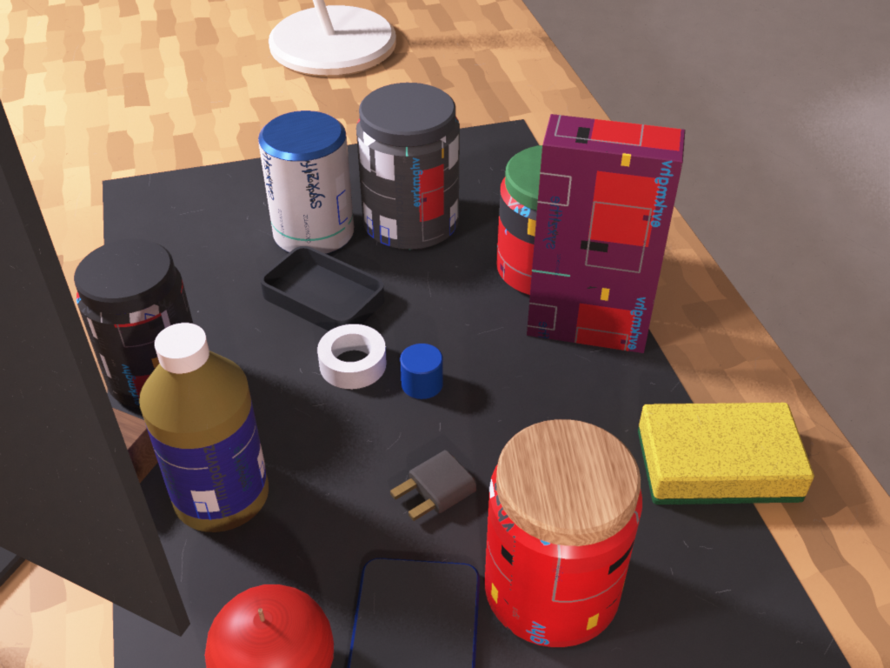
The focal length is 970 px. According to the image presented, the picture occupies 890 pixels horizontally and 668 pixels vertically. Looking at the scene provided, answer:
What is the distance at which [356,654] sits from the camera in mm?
591

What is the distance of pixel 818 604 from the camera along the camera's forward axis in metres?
0.626

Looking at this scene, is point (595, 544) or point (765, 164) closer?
point (595, 544)

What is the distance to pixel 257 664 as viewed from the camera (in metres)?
0.530

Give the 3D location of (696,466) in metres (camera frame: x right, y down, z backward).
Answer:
(0.173, 0.091, -0.667)

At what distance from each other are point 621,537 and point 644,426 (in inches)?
7.07

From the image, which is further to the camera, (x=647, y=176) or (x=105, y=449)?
(x=647, y=176)

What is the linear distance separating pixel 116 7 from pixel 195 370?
81.3 cm

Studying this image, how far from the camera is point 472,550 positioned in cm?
65.4

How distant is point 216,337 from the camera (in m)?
0.800

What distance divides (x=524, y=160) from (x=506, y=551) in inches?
14.21

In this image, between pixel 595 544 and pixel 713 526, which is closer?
pixel 595 544

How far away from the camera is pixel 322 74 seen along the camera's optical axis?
1.093 metres

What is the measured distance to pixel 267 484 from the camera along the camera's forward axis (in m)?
0.683

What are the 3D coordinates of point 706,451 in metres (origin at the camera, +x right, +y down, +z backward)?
(0.182, 0.082, -0.676)

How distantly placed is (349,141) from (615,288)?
385mm

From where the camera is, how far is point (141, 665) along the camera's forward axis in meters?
0.595
